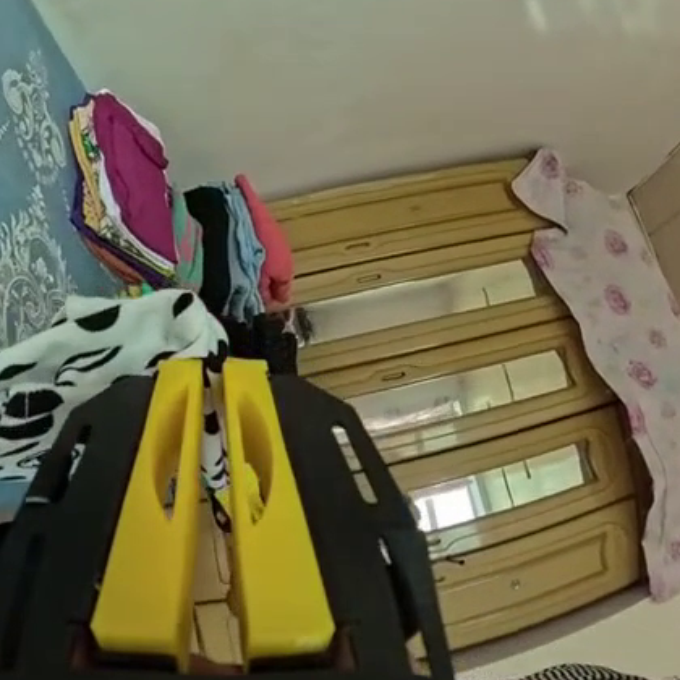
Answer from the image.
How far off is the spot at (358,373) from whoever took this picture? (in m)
I'd estimate 2.548 m.
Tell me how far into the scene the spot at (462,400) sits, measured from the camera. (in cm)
The depth is 258.8 cm.
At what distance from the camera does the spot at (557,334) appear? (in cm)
Roughly 271.7 cm from the viewpoint.
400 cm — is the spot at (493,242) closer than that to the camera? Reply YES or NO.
YES
